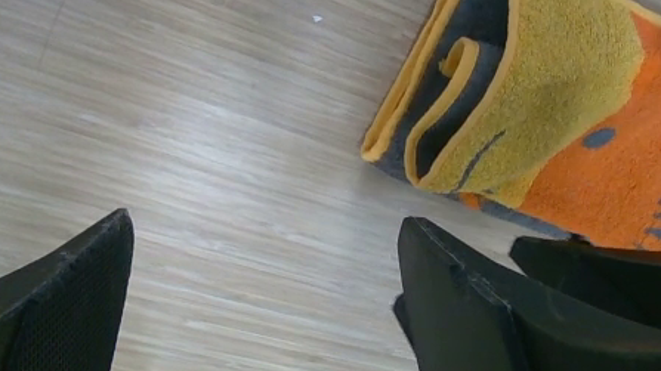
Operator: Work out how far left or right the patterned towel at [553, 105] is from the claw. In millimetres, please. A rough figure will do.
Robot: 127 millimeters right
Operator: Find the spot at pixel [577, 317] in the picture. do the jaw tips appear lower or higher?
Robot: higher
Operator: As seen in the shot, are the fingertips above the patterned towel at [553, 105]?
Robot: no
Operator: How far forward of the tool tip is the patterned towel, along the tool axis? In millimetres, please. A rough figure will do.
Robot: 102 millimeters
